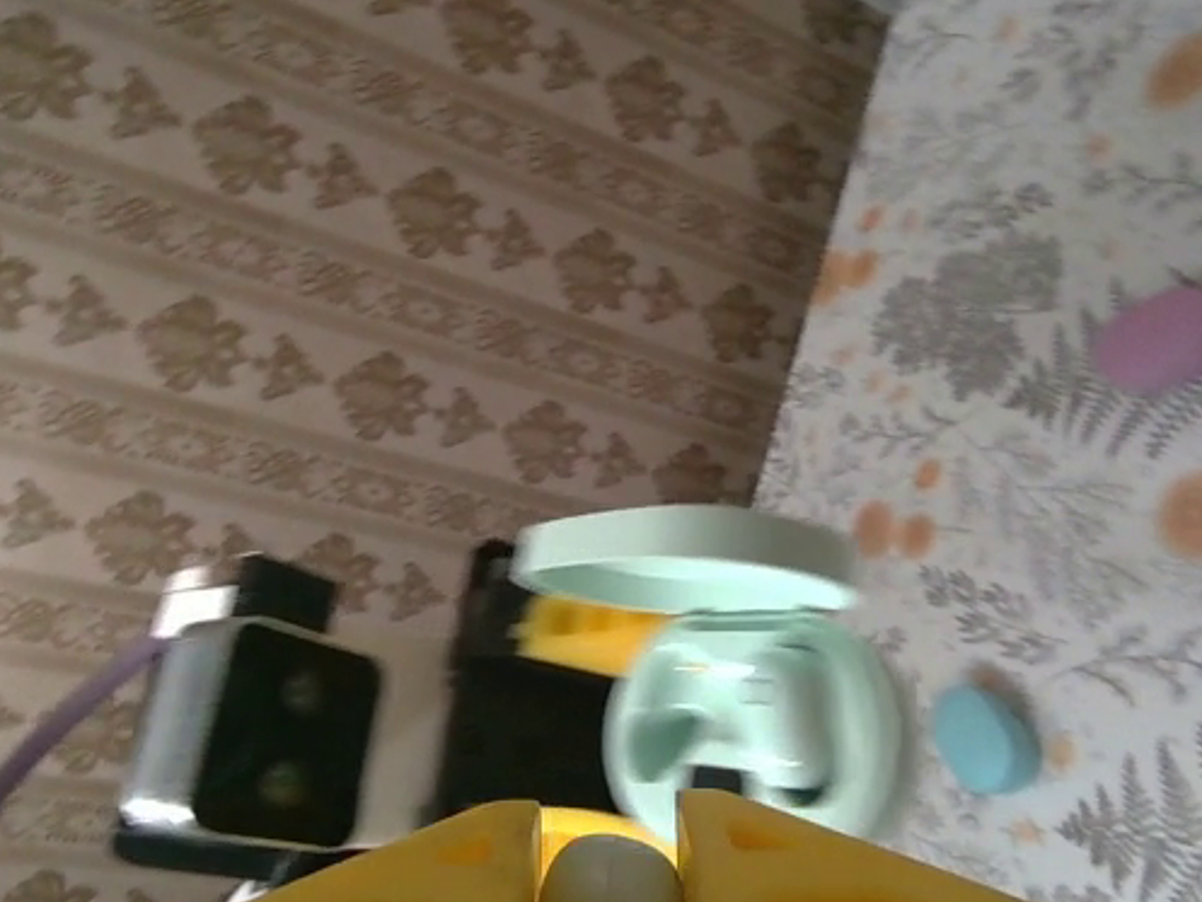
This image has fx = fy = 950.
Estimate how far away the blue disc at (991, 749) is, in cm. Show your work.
Physical size ≈ 5.8 cm
Edges: (958, 683), (1013, 791)
Size in pixels = √((1013 − 958)² + (791 − 683)²) = 121 px
Distance from the camera = focal length × physical size ÷ size in pixels = 950 × 5.8 ÷ 121 = 45.5 cm
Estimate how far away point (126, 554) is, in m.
0.66
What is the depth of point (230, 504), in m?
0.68
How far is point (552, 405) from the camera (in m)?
0.76
